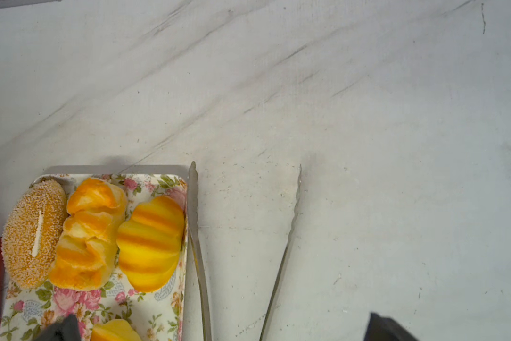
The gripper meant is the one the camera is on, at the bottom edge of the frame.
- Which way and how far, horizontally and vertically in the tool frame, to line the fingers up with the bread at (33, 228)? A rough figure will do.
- Left 8 inches, down 5 inches
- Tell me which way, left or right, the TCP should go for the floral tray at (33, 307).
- Left
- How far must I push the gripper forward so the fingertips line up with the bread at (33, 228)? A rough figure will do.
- ~8 inches
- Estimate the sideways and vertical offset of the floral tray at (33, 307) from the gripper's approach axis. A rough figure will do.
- Left 9 inches, down 9 inches
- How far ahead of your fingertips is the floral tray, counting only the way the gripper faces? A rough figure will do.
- ~8 inches
